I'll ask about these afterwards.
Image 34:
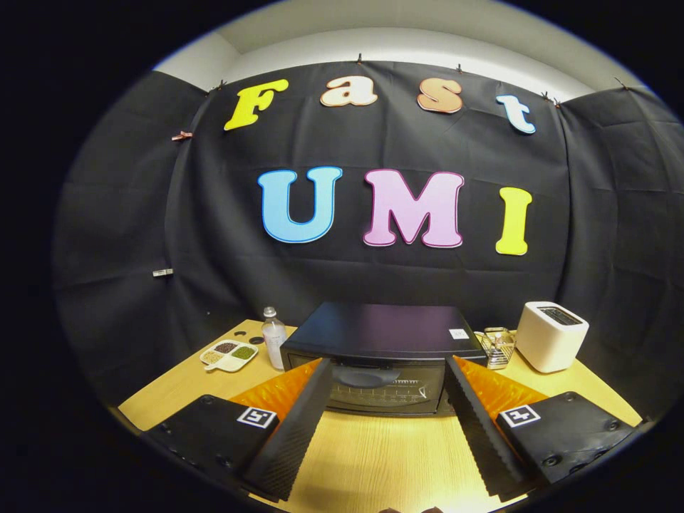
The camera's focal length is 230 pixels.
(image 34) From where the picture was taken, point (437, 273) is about 77.8 centimetres away.
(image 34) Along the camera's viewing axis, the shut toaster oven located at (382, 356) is 29.7 centimetres out.
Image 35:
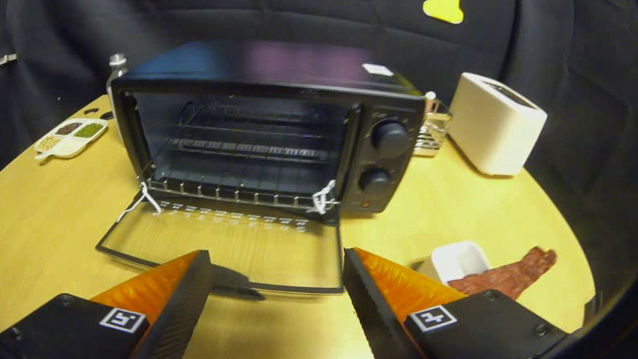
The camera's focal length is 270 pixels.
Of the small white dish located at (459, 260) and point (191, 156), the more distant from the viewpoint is point (191, 156).
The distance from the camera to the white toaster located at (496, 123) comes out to 41.8 centimetres.
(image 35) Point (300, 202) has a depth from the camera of 31.8 centimetres.
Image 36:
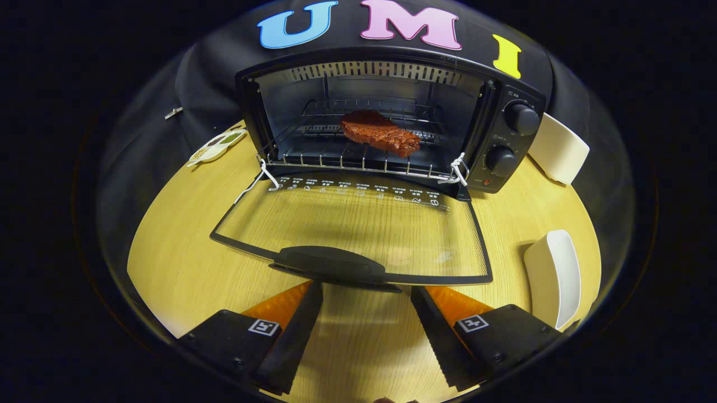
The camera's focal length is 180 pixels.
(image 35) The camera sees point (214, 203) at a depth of 34.6 centimetres.
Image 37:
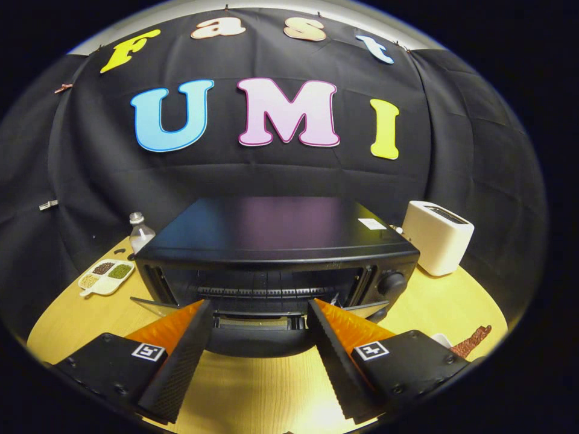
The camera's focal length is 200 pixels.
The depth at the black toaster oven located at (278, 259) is 17.2 centimetres.
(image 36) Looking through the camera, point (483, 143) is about 14.7 centimetres away.
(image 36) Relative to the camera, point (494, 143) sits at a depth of 14.2 centimetres.
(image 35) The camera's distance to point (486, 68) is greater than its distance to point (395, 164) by 47.2 centimetres.
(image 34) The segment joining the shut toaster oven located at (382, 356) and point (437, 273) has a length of 56.7 centimetres.
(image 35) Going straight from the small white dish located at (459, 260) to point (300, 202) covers 20.9 centimetres.
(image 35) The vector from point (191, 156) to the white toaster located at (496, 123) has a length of 52.4 centimetres.
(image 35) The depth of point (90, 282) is 20.7 centimetres.
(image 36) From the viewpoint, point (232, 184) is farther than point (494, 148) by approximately 10.8 centimetres.
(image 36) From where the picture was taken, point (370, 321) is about 12.8 centimetres away.
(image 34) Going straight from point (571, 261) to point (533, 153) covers 59.0 centimetres.
